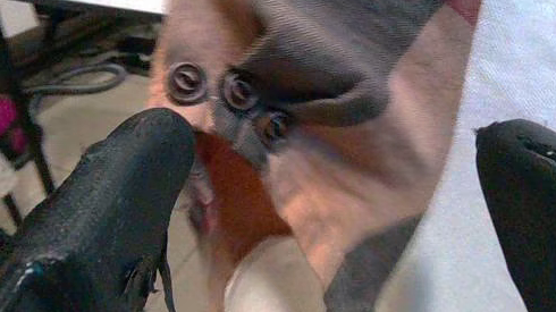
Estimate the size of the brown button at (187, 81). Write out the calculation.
Real size ~ 1.1 cm
Opposite edges: (187, 62), (187, 104)
Size in the image = 104 - 62 = 42 px
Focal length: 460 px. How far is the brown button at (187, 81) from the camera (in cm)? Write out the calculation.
Distance from the camera = focal length * real size / size in the image = 460 * 1.1 / 42 = 12.0 cm
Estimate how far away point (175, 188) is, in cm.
9.0
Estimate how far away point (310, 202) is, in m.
0.128
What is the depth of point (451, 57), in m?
0.124
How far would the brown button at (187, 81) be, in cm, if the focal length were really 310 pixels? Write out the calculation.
Distance from the camera = focal length * real size / size in the image = 310 * 1.1 / 42 = 8.1 cm
